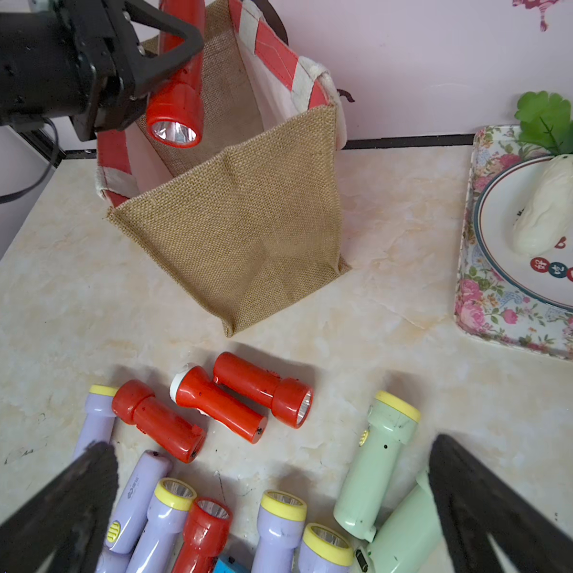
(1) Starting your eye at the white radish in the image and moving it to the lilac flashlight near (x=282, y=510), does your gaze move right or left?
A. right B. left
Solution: B
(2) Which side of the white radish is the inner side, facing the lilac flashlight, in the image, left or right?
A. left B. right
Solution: A
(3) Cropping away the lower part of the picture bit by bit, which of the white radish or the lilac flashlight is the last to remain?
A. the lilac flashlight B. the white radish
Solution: B
